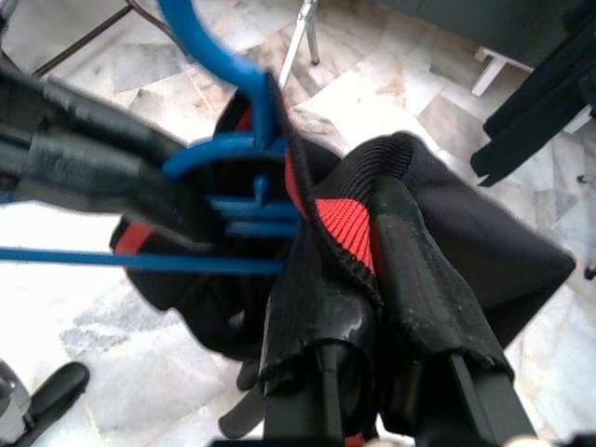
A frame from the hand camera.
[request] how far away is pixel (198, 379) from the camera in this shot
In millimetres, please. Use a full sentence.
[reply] The depth at pixel (198, 379) is 792 mm.
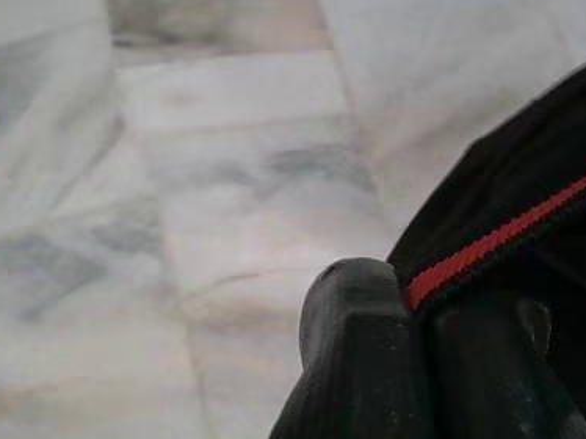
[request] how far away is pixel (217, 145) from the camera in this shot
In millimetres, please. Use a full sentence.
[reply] The depth at pixel (217, 145) is 861 mm.
